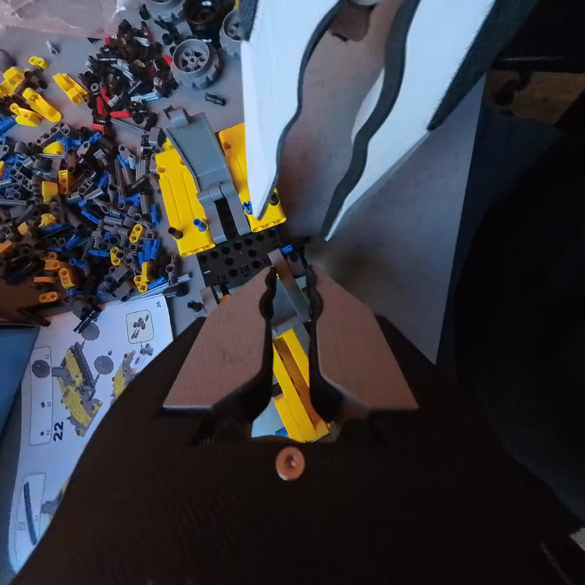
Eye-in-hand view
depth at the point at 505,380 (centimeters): 20
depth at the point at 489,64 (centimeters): 9
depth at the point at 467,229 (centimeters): 25
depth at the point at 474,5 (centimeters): 8
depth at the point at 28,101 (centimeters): 22
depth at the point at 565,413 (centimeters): 16
